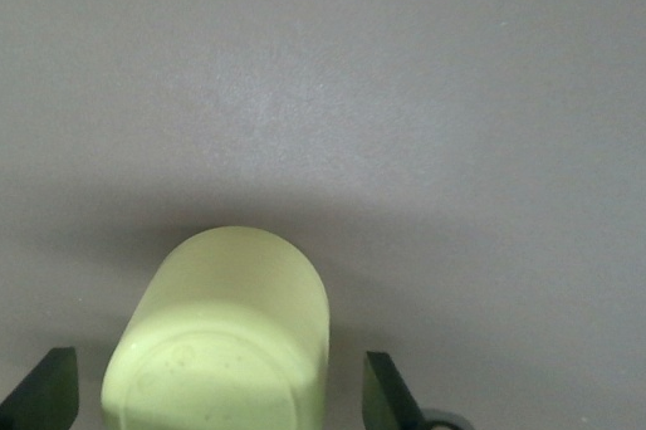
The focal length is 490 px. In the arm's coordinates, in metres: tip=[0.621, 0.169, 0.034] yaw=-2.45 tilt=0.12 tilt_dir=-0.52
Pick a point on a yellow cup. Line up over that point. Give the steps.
Yellow cup: pixel (213, 395)
Where the gripper would land: (225, 363)
Gap right in the picture ≈ 0.002 m
Gap up in the picture ≈ 0.009 m, ignoring height (the point only appears below the landing spot because of the viewpoint)
Picture right, in the arm's axes = (cos(yaw), sin(yaw)) = (cos(-2.45), sin(-2.45)) = (-0.770, -0.638)
Picture up, in the arm's axes = (-sin(yaw), cos(yaw)) = (0.638, -0.770)
Move = gap right * picture right + gap up * picture up = 0.002 * (-0.770, -0.638) + 0.009 * (0.638, -0.770) = (0.004, -0.008) m
New position = tip + move = (0.621, 0.169) + (0.004, -0.008) = (0.625, 0.161) m
Length of the move = sqrt(0.004^2 + (-0.008)^2) = 0.009 m
Lined up before moving (within 0.02 m)? 0.009 < 0.02, so yes
